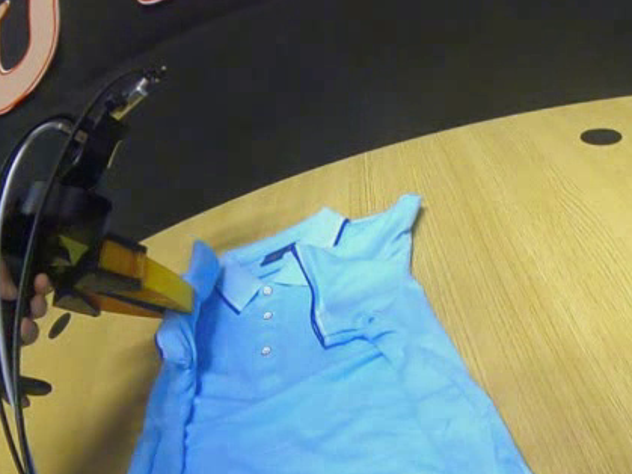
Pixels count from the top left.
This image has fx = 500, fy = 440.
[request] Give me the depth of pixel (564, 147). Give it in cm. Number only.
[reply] 51.0
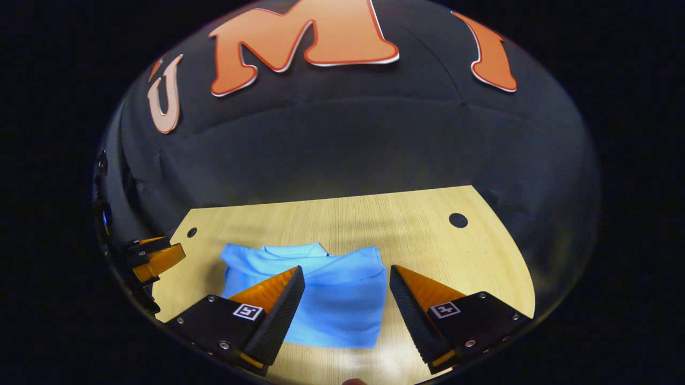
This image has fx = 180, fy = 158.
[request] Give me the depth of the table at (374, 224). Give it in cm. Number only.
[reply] 36.9
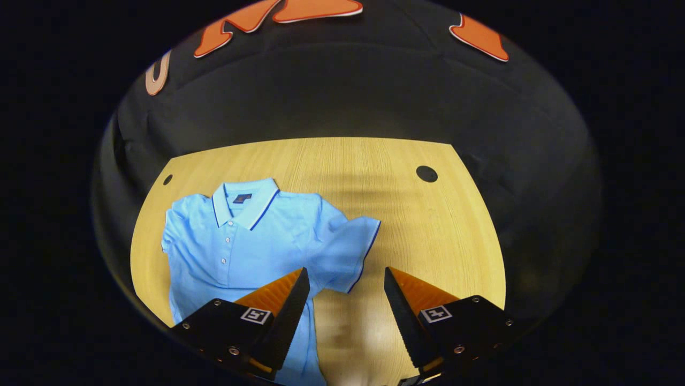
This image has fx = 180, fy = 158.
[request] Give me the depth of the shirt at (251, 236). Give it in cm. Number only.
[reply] 25.2
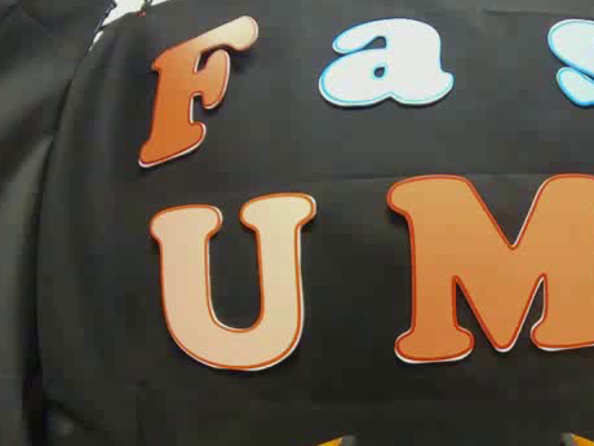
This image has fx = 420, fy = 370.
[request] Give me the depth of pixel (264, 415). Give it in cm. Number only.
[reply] 61.3
